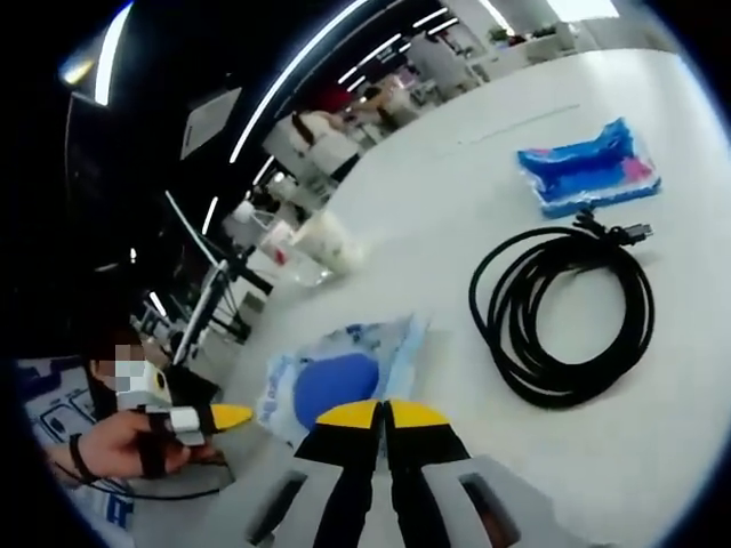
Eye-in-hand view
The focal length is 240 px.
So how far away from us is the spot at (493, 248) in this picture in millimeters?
The depth is 179 mm.

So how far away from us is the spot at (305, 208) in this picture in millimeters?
The depth is 3735 mm.

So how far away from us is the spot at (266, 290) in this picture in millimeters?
The depth is 679 mm.

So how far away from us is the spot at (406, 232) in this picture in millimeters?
The depth is 292 mm.

